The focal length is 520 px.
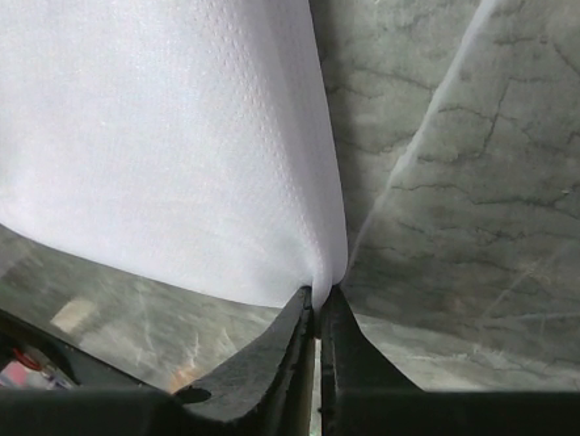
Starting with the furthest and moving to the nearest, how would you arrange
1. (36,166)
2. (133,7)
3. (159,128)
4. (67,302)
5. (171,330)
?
(67,302) → (171,330) → (36,166) → (159,128) → (133,7)

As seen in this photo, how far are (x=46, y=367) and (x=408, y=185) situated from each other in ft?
1.558

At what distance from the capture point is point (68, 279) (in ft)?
0.920

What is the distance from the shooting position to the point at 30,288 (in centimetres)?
34.2

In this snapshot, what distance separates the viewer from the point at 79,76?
123 mm

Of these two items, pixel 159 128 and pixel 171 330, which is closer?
pixel 159 128

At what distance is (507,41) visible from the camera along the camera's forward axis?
7.3cm

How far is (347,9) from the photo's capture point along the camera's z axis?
0.083 m

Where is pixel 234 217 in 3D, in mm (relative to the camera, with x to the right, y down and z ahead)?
(-13, 0, 127)

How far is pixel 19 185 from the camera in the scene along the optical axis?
0.183 meters

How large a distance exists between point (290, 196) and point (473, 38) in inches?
1.89

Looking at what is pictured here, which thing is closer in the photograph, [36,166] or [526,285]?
[526,285]

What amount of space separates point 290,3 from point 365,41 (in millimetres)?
14

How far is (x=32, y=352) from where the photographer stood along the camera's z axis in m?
0.470

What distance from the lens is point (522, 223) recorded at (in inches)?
3.70

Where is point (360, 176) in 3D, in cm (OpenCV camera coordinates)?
(1.5, -0.9, 10.9)

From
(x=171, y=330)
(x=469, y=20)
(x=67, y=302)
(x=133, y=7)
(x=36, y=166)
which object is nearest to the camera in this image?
(x=469, y=20)

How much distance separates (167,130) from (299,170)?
0.034m

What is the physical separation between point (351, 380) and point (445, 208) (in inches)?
1.62

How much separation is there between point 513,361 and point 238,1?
105 millimetres

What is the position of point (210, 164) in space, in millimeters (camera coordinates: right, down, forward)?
(-17, -12, 117)

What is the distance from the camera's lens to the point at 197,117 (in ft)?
0.353
